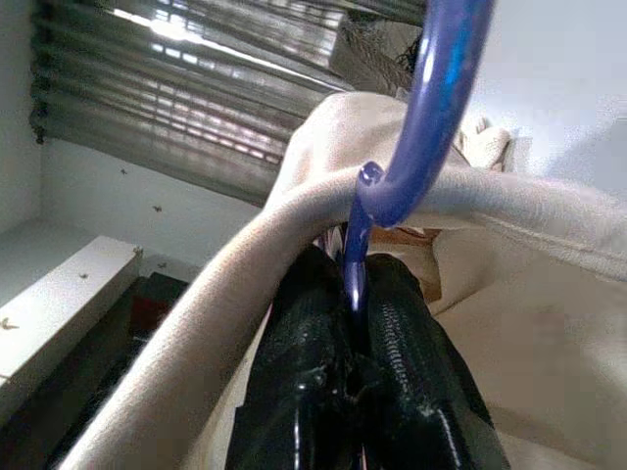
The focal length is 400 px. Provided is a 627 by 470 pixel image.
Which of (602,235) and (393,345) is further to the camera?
(602,235)

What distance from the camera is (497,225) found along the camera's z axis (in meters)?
0.080

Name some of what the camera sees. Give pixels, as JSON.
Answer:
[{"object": "purple hanger", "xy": [431, 109]}]

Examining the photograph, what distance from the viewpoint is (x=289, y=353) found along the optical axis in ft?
0.200

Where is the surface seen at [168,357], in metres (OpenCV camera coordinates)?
(-0.026, 0.022, 0.071)

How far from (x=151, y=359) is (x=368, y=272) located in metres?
0.044

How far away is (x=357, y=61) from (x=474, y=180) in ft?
3.585

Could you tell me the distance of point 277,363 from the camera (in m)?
0.061

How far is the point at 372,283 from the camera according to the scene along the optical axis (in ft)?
0.245

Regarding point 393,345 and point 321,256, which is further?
point 321,256

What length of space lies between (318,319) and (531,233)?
0.161ft

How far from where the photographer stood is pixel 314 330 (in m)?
0.063

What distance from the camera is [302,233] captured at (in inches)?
3.22

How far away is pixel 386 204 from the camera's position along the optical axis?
0.062m

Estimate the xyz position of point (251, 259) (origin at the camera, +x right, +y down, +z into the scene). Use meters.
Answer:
(-0.012, 0.005, 0.078)

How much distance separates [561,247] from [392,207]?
47 millimetres

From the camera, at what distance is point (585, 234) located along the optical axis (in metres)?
0.083
